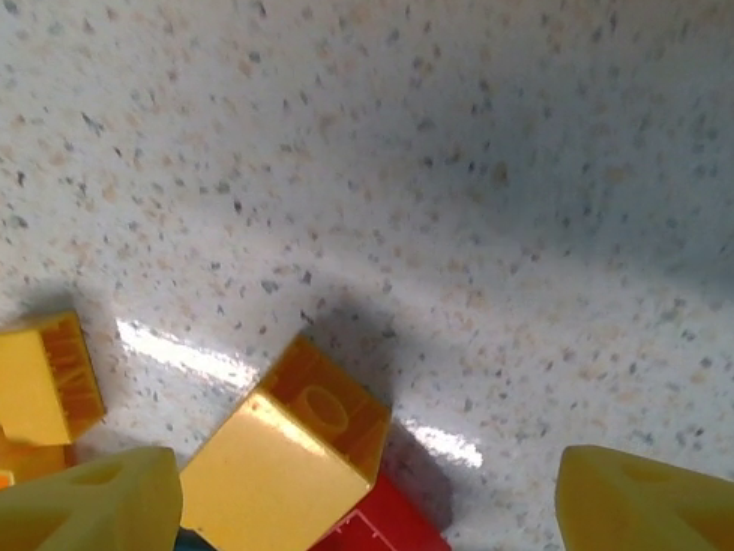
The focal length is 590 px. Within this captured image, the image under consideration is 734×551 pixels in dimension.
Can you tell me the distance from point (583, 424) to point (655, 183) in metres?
0.059

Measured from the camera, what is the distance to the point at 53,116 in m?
0.144

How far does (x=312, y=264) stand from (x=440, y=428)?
0.171ft

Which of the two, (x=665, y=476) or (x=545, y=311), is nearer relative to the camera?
(x=665, y=476)

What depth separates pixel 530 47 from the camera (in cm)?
12.4

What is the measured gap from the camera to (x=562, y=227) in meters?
0.132

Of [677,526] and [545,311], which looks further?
[545,311]

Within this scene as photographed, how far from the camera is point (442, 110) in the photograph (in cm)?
13.0

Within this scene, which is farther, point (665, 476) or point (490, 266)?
point (490, 266)

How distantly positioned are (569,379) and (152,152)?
0.377 ft

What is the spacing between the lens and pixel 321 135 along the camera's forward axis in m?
0.135

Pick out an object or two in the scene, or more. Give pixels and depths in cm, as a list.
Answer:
- yellow brick (281, 469): 12.3 cm

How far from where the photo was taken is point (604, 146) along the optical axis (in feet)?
0.416

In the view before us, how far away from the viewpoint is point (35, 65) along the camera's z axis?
142mm

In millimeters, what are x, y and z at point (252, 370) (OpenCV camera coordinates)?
(-30, 25, 153)

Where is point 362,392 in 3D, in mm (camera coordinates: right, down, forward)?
(-1, 29, 148)

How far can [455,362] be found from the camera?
14.4 centimetres

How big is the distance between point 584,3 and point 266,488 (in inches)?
4.77
